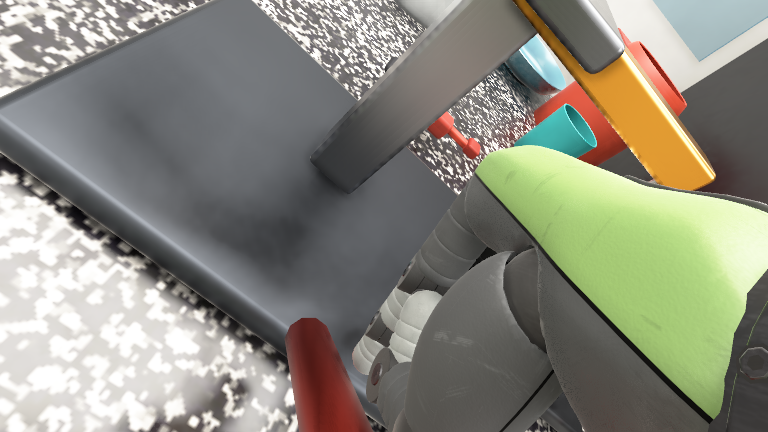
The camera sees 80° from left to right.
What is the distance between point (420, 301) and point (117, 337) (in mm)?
151

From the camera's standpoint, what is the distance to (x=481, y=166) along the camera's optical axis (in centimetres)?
13.4

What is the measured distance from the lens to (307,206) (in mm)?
303

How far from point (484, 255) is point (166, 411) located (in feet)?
0.521

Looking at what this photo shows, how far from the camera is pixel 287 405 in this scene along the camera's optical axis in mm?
246

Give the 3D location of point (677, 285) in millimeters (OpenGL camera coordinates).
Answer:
(38, -9, -59)

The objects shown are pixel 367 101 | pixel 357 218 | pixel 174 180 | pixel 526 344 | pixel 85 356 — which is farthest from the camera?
pixel 357 218

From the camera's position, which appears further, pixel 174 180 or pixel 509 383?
pixel 174 180

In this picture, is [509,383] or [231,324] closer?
[509,383]

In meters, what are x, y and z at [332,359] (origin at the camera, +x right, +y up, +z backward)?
(-0.020, -0.055, -0.177)

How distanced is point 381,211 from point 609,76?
18.1 cm

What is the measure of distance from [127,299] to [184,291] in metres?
0.027

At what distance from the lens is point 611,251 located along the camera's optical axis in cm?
6.9

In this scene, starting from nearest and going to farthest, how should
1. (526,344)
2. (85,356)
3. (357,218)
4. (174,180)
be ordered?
(526,344) → (85,356) → (174,180) → (357,218)

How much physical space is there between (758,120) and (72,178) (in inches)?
32.19

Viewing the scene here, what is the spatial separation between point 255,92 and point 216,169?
0.268ft

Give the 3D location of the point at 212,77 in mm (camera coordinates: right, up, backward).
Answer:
(-113, 91, -304)

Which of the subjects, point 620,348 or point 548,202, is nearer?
point 620,348

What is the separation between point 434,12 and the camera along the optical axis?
24.92 inches

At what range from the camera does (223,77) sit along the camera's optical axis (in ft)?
1.020

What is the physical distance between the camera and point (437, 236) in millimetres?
150

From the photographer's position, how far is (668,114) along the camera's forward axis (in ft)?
0.756

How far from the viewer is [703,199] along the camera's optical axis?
0.072m
